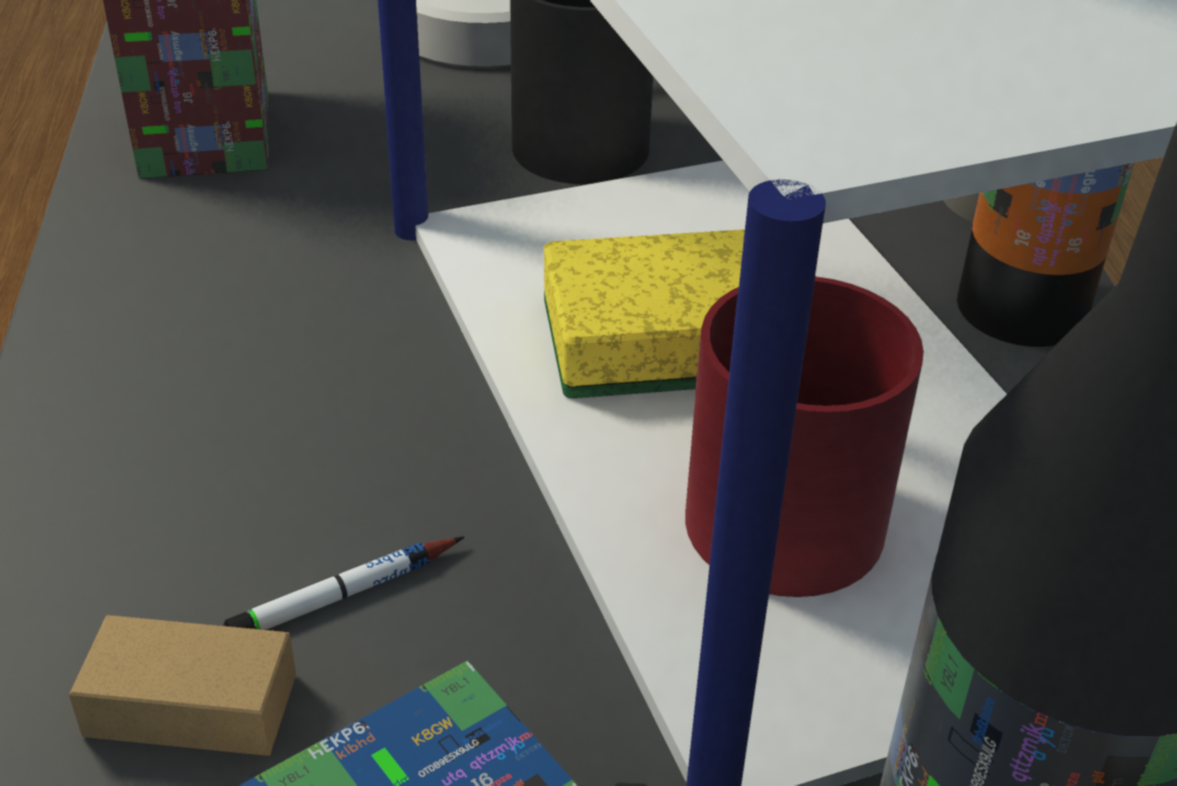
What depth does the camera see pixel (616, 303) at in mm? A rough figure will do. 626 millimeters
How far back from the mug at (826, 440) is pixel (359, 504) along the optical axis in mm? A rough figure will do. 93 millimeters
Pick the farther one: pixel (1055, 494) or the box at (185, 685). the box at (185, 685)
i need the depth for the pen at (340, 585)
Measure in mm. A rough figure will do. 544 millimeters
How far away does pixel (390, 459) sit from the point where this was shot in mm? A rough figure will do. 608 millimeters
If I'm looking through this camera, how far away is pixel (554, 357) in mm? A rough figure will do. 648 millimeters
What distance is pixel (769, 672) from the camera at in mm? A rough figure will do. 516 millimeters
